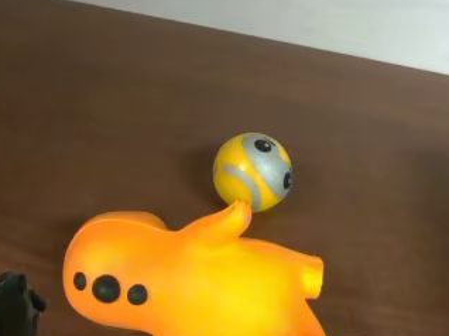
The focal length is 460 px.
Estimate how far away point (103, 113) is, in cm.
42.3
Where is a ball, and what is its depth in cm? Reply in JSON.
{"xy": [253, 171], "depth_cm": 30.6}
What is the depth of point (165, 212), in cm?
33.2
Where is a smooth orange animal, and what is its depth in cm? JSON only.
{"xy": [198, 300], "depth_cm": 21.3}
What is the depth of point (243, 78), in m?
0.52
